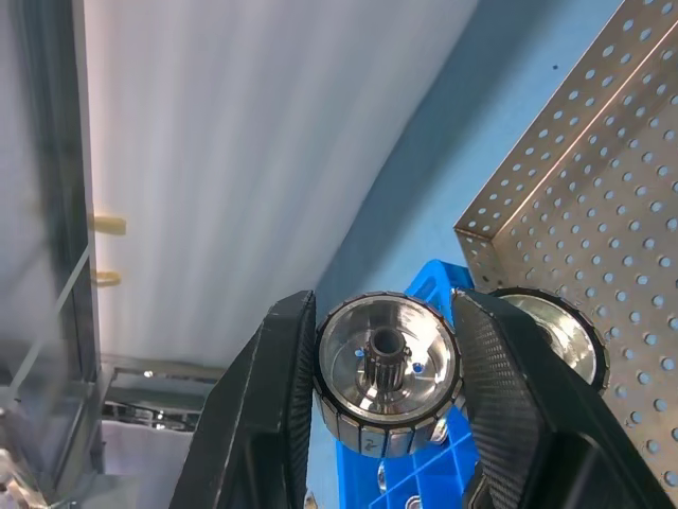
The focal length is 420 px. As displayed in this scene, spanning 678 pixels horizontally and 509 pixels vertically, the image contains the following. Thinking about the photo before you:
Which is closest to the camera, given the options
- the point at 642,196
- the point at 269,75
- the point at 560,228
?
the point at 642,196

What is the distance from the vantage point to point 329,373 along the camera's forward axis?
0.298 ft

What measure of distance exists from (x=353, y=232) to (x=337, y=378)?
67.4 cm

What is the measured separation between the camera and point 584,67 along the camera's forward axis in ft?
0.95

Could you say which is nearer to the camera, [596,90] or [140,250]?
[596,90]

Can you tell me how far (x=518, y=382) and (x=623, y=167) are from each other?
0.936 feet

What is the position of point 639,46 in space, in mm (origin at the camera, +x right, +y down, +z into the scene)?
(203, -138, 275)

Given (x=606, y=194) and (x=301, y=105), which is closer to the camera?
(x=606, y=194)

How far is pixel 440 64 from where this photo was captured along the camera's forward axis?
0.53 meters

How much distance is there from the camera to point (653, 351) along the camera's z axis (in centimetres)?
23.4

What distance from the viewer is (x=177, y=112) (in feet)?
1.93

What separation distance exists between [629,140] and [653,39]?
0.06 metres

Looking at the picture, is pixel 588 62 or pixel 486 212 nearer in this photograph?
pixel 588 62

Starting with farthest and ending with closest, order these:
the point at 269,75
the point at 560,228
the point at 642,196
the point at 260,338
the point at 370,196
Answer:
the point at 370,196, the point at 269,75, the point at 560,228, the point at 642,196, the point at 260,338

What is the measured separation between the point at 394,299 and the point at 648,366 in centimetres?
21.8

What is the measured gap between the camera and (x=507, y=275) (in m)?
0.36

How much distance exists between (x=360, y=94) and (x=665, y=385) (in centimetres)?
46.4

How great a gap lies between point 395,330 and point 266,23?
19.92 inches

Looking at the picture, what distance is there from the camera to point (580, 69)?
0.29 metres

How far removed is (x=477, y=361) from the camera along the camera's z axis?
8.3 centimetres

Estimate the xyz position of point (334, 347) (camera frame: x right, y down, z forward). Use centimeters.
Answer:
(0.0, 2.1, 9.5)

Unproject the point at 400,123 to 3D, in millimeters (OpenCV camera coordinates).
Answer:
(97, -186, 598)

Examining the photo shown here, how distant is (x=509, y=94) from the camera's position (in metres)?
0.42
